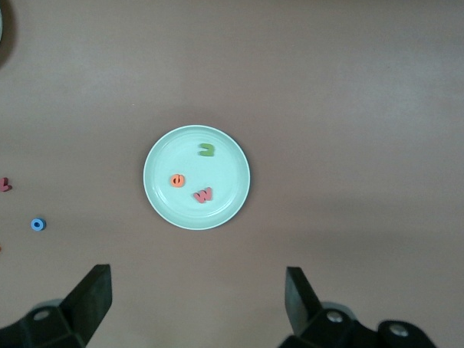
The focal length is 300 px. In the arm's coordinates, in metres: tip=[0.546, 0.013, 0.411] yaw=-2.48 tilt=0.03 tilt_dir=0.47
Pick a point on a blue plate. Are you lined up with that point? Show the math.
Blue plate: at (199, 152)
Spot straight below the gripper: (219, 172)
Gap right in the image ≈ -0.037 m
Gap up in the image ≈ 0.039 m
Image right, in the arm's axes = (cos(yaw), sin(yaw)) = (cos(-2.48), sin(-2.48)) = (-0.789, -0.614)
Image up, in the arm's axes = (-sin(yaw), cos(yaw)) = (0.614, -0.789)
Move = gap right × image right + gap up × image up = -0.037 × (-0.789, -0.614) + 0.039 × (0.614, -0.789) = (0.053, -0.008) m
New position = tip + move = (0.546, 0.013) + (0.053, -0.008) = (0.599, 0.005) m
Length of the move = √(0.053² + (-0.008)²) = 0.054 m
Lined up (within 0.02 m)? 0.054 ≥ 0.02, so no
